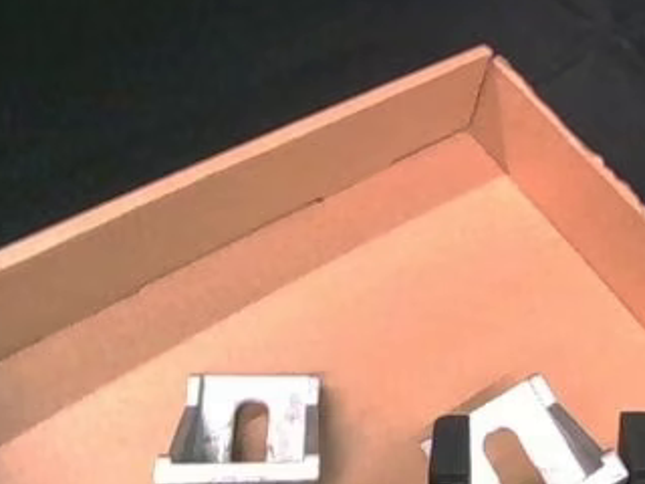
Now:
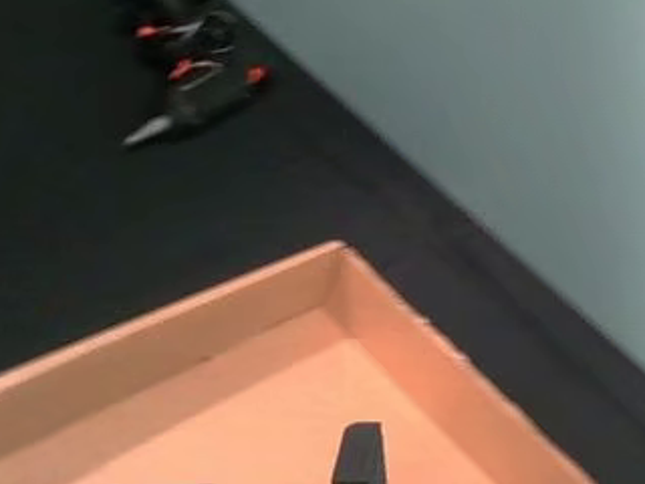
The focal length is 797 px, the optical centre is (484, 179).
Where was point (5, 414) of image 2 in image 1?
[53, 280]
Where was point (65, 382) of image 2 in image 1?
[128, 238]
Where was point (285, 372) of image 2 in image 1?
[420, 219]
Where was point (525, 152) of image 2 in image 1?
out of view
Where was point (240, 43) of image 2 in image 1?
out of view
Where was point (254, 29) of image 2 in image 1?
out of view
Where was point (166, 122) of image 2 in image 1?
out of view
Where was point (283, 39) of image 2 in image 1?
out of view
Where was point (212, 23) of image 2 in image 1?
out of view
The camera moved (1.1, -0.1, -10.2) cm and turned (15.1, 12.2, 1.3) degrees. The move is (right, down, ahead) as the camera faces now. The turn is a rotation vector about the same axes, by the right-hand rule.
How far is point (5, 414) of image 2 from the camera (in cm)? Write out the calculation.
In image 1: (53, 280)
Lens distortion: small
Without the rotation = (53, 280) rotated by (-15.1, -12.2, -1.3) degrees = (-245, 560)
Parallax in x = -245 - 5 = -250 px
Pixels from centre = -245 - 484 = -729 px
Depth = (focal length · move right - pixels from centre · move ahead) / parallax = (797 · 1.1 - (-729) · (-10.2)) / (-250) = (876.7 - 7435.8) / (-250) = -6559.1 / (-250) = 26.2 cm
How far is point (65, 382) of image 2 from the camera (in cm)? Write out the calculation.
In image 1: (128, 238)
Lens distortion: small
Without the rotation = (128, 238) rotated by (-15.1, -12.2, -1.3) degrees = (-130, 496)
Parallax in x = -130 - 65 = -195 px
Pixels from centre = -130 - 484 = -614 px
Depth = (focal length · move right - pixels from centre · move ahead) / parallax = (797 · 1.1 - (-614) · (-10.2)) / (-195) = (876.7 - 6262.8) / (-195) = -5386.1 / (-195) = 27.6 cm
